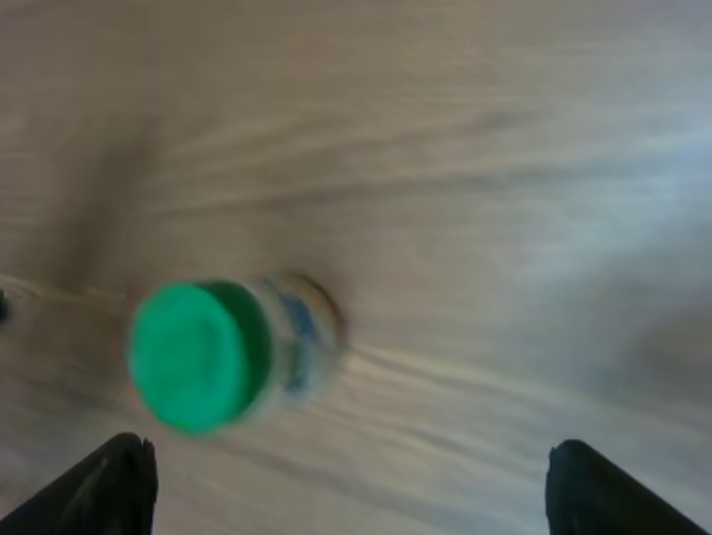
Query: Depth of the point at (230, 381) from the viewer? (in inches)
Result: 10.4 inches
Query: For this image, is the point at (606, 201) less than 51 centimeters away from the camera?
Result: yes
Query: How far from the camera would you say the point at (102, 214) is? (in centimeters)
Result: 42.5 centimeters
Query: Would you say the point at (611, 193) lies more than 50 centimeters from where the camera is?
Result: no
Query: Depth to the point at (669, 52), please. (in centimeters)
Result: 25.1 centimeters
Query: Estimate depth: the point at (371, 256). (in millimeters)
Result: 324 millimeters
